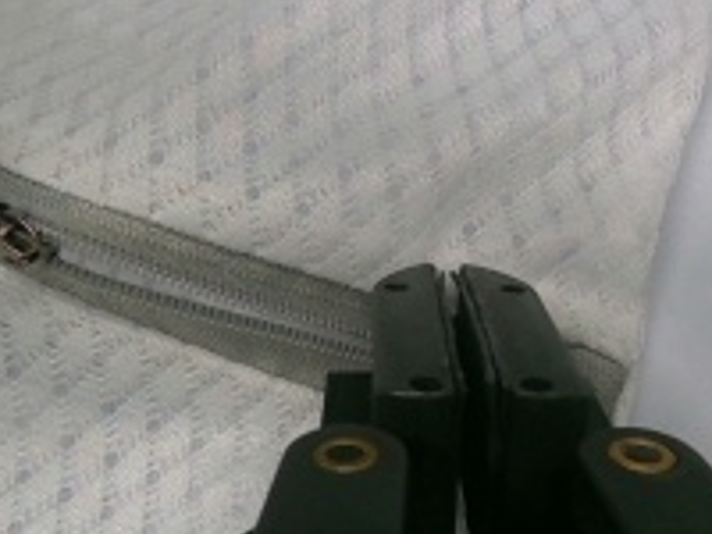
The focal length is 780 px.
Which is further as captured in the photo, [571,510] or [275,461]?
[275,461]

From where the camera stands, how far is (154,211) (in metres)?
0.11

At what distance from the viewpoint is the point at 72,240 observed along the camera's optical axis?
11.7 cm

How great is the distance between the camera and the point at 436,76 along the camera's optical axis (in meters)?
0.13

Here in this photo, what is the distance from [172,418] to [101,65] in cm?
6.7

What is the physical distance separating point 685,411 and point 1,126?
12.0 centimetres

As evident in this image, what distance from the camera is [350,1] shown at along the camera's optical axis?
0.449 ft

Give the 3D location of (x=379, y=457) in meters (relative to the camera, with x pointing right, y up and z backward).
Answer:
(0.002, -0.017, -0.066)

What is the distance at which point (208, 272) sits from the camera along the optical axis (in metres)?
0.11

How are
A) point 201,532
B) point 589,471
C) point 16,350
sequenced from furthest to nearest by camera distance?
1. point 16,350
2. point 201,532
3. point 589,471

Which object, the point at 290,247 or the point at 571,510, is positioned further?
the point at 290,247

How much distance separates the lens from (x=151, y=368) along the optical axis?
0.11 meters

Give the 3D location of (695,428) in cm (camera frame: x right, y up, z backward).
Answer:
(4.6, -2.2, -10.2)

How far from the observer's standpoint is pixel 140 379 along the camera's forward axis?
0.11 metres

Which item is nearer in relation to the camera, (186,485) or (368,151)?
(186,485)

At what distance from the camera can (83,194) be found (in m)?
0.13

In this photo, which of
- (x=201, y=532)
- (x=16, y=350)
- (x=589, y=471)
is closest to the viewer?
(x=589, y=471)

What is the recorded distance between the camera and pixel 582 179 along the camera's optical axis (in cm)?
11.8

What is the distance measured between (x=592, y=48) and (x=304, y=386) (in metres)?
0.07

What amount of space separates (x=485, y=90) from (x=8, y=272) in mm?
81

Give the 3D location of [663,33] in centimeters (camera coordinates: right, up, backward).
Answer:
(5.0, 3.8, -12.5)
